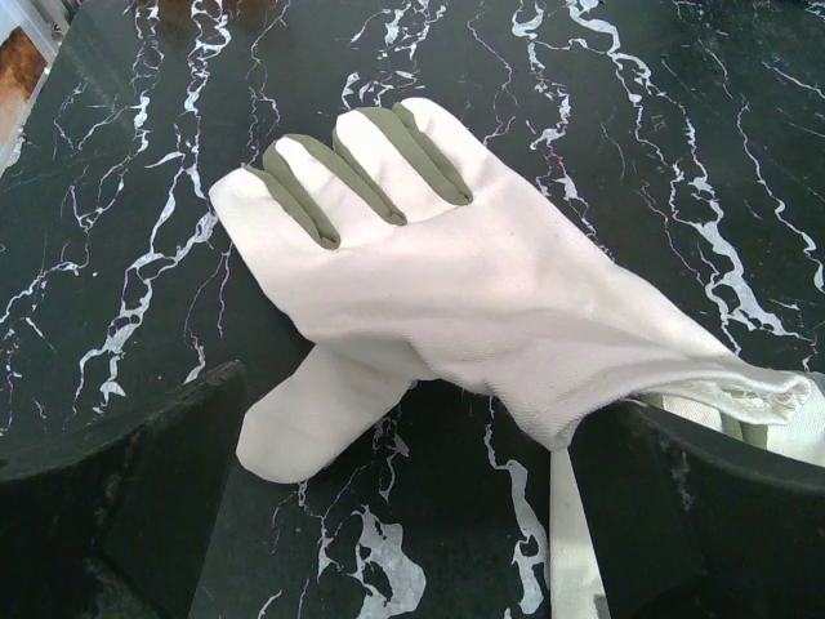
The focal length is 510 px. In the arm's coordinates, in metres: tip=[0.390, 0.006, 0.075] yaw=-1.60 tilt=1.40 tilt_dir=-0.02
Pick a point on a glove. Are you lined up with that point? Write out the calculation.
Glove: pixel (407, 252)
Going straight down, the gripper lands at: (414, 441)
Offset right in the picture ≈ -0.001 m
Offset up in the picture ≈ 0.081 m
Picture right, in the arm's axes = (cos(yaw), sin(yaw)) = (cos(-1.60), sin(-1.60)) = (-0.029, -1.000)
Picture up, in the arm's axes = (-sin(yaw), cos(yaw)) = (1.000, -0.029)
Move = offset right × picture right + offset up × picture up = -0.001 × (-0.029, -1.000) + 0.081 × (1.000, -0.029) = (0.081, -0.001) m
Goal = tip + move = (0.390, 0.006) + (0.081, -0.001) = (0.471, 0.005) m
Length of the move = √(0.081² + (-0.001)²) = 0.081 m
Lined up (within 0.02 m)? 0.081 ≥ 0.02, so no
